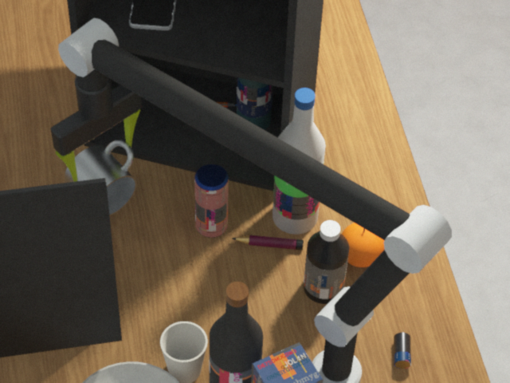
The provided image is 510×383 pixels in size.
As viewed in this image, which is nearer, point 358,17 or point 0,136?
point 0,136

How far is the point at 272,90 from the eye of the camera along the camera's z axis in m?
2.40

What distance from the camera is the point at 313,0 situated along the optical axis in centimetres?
207.9

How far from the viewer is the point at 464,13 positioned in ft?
11.34

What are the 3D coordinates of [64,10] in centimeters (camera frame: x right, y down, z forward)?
(-35.6, -33.8, 253.0)

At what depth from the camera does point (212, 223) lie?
2.19m

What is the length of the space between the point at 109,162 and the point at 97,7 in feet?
0.81

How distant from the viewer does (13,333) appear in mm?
1938

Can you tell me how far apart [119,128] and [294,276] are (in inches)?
16.57

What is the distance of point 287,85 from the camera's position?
6.784ft

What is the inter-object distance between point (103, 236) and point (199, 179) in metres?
0.36

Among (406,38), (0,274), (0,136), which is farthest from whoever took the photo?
(406,38)

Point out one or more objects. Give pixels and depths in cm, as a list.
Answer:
- cup [184,350]: 206.9 cm

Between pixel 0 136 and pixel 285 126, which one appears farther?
pixel 0 136

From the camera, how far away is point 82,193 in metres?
1.71

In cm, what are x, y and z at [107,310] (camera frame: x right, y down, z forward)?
(-21.2, 17.0, 193.5)

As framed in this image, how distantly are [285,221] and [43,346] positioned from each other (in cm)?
46.2

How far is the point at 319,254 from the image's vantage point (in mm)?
2059
